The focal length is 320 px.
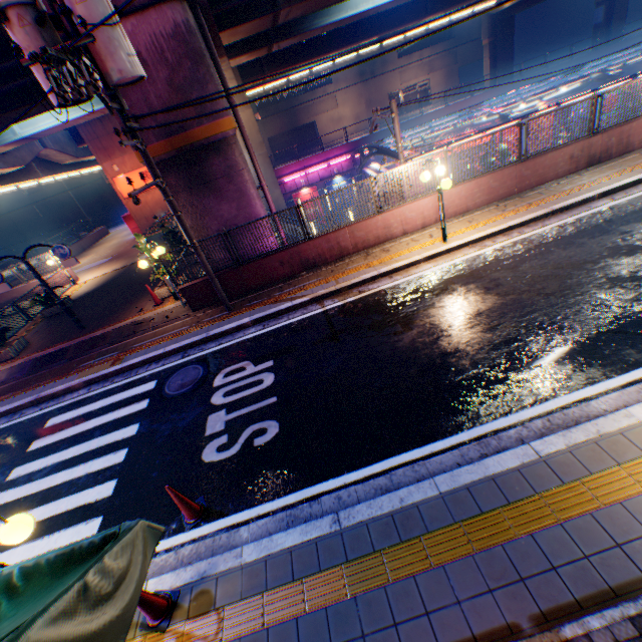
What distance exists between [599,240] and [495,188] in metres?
4.03

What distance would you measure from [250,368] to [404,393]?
3.93 m

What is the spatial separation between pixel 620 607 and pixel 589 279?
616 cm

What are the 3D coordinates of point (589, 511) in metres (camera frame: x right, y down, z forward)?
(2.98, 2.11, 3.57)

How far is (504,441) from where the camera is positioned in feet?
15.3

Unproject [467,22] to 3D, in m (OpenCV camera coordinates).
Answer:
(20.20, -41.02, 44.12)

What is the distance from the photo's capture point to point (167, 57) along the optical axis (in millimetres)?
9078

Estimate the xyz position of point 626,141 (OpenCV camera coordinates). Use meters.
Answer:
(10.45, -6.13, 10.98)

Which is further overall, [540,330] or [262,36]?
[262,36]

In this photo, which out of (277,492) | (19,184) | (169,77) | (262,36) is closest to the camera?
(277,492)

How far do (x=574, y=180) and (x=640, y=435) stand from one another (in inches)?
406

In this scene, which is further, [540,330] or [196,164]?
[196,164]

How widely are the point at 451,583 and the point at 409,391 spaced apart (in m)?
2.94

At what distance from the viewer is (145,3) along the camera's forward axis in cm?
842

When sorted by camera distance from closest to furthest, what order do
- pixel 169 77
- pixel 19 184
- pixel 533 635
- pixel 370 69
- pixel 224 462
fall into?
1. pixel 533 635
2. pixel 224 462
3. pixel 169 77
4. pixel 19 184
5. pixel 370 69

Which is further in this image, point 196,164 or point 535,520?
point 196,164

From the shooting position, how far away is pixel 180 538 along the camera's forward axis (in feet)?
16.3

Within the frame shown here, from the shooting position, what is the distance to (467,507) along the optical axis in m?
3.96

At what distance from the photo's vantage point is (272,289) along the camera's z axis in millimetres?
11031

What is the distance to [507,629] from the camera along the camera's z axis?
304 centimetres

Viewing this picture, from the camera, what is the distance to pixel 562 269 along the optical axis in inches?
296

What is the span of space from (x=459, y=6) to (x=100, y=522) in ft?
129

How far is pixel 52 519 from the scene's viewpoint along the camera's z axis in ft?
19.8
